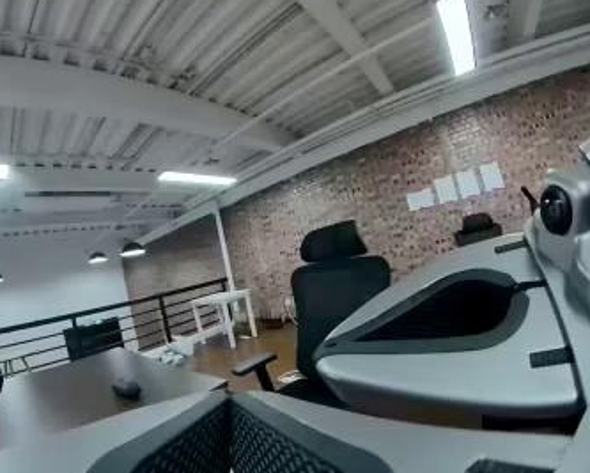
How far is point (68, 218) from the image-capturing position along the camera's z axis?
410.2 centimetres

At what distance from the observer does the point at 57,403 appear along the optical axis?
26.59 inches

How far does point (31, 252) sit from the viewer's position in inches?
166.33

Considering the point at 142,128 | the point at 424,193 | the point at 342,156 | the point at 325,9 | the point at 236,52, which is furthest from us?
the point at 342,156

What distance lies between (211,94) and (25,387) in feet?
9.89

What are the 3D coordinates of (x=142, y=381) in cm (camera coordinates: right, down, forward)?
(-62.2, 62.6, 91.4)

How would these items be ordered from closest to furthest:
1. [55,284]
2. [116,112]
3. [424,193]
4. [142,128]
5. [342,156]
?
[116,112], [142,128], [424,193], [342,156], [55,284]

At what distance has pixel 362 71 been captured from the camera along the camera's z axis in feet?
9.65

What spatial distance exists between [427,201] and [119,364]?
3620mm

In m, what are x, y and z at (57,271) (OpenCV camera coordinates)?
(-5.506, 0.806, 4.671)

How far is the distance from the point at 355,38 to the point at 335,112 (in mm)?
1907

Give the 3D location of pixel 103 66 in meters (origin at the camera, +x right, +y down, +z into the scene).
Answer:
(-1.496, -1.467, 1.641)

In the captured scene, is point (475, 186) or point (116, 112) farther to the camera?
point (475, 186)

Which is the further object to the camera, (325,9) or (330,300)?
(325,9)

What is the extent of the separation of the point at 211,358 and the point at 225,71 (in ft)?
11.46

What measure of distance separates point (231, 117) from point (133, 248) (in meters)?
3.50

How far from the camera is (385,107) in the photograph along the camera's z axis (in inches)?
125.75

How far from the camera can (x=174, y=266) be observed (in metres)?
6.00

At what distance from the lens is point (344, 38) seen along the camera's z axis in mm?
1939

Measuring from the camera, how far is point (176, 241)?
586.4cm

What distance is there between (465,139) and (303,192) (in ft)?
7.69

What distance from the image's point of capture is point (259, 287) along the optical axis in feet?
15.79
